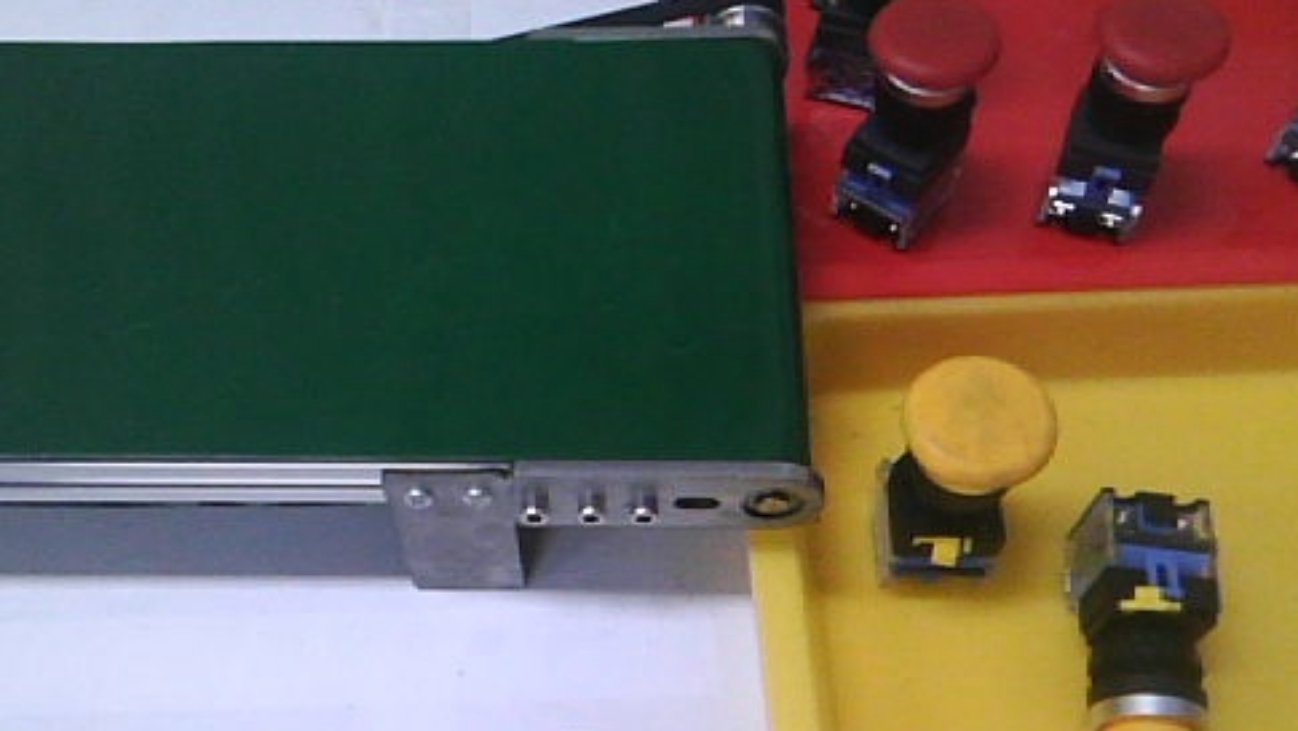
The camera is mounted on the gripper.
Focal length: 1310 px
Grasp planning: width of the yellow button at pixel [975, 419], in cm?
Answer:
3.6 centimetres
